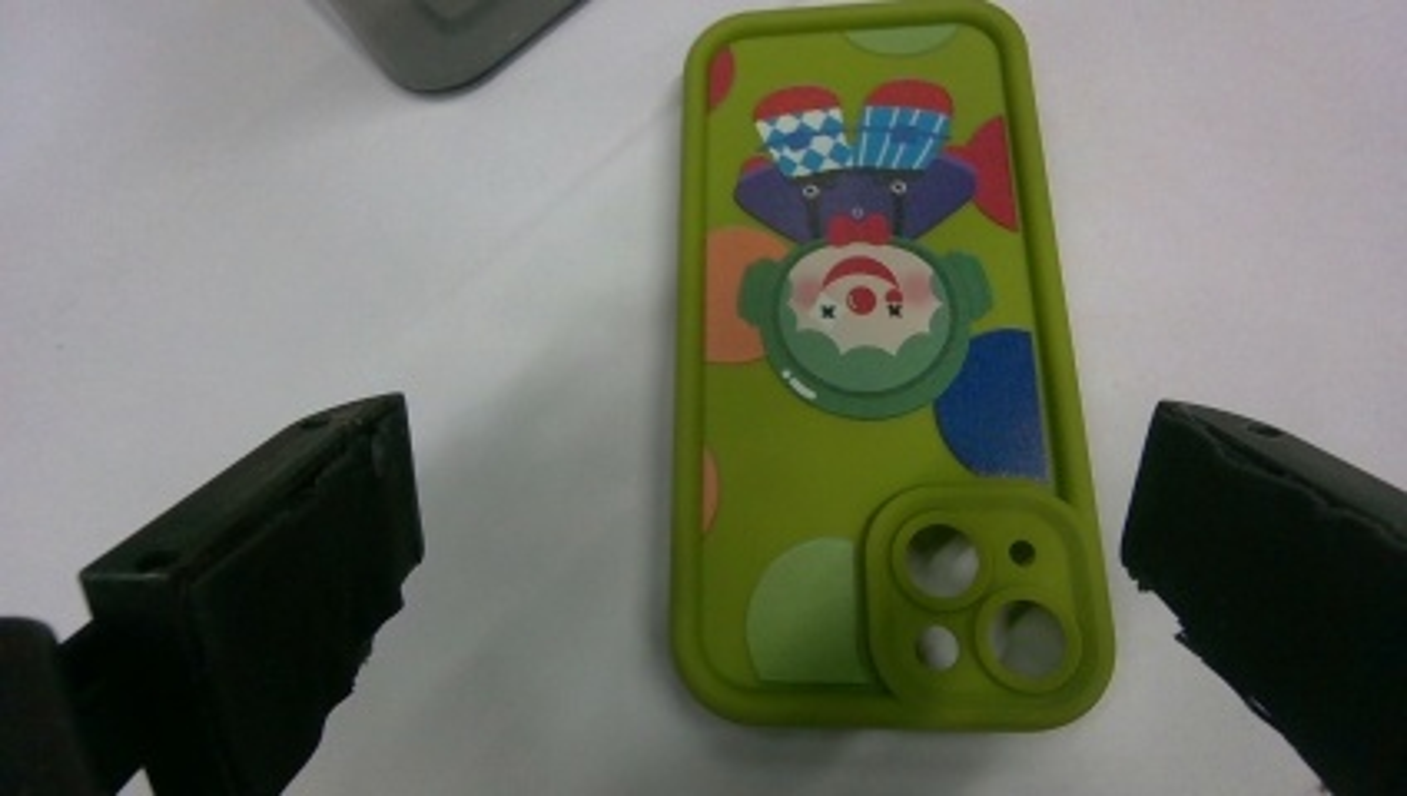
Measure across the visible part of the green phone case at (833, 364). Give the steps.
Physical size ≈ 7.4 cm
Edge pixels: (678, 364), (1073, 364)
Size in pixels = 1073 − 678 = 395 px
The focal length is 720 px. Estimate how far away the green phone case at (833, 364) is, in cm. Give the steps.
Distance from the camera = focal length × physical size ÷ size in pixels = 720 × 7.4 ÷ 395 = 13.5 cm
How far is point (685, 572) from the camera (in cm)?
13.1
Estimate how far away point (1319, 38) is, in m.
0.16
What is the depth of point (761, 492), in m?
0.13
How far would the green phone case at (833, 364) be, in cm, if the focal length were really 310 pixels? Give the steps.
Distance from the camera = focal length × physical size ÷ size in pixels = 310 × 7.4 ÷ 395 = 5.8 cm
